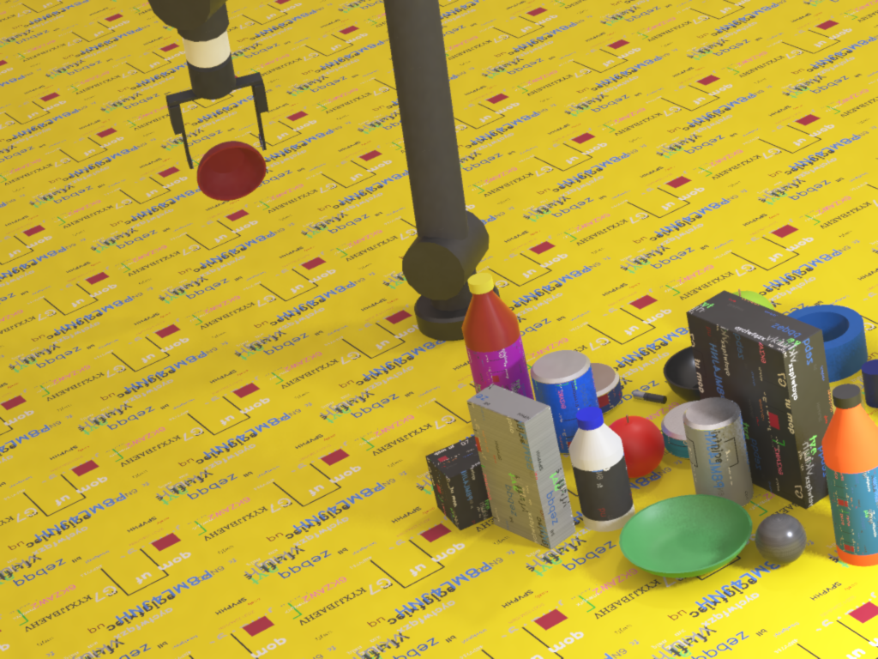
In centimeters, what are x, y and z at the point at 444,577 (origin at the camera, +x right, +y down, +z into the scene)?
(0.6, 28.6, 277.7)

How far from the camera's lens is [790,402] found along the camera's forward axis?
2.682 metres

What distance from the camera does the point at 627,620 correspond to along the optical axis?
2638 mm

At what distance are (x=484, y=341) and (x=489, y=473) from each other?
0.209 metres

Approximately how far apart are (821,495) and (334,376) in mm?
757

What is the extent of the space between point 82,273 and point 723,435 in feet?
4.228

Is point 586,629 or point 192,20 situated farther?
point 192,20

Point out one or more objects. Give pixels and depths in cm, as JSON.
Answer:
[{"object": "bottle", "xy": [852, 477], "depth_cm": 258.1}, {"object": "ball", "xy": [780, 539], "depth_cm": 263.6}]

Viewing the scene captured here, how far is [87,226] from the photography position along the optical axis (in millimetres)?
3802

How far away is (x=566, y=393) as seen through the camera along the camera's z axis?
290.2 cm

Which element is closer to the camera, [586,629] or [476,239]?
[586,629]

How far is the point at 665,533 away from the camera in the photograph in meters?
2.756

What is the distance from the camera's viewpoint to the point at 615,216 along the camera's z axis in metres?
3.473

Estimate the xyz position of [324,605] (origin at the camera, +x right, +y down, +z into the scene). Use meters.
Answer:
(-0.132, 0.318, 2.777)

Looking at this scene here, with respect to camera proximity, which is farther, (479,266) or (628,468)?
(479,266)

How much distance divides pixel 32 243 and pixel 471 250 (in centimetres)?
88.9

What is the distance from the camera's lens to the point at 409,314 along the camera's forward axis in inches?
131.54

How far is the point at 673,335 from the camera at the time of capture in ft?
10.329
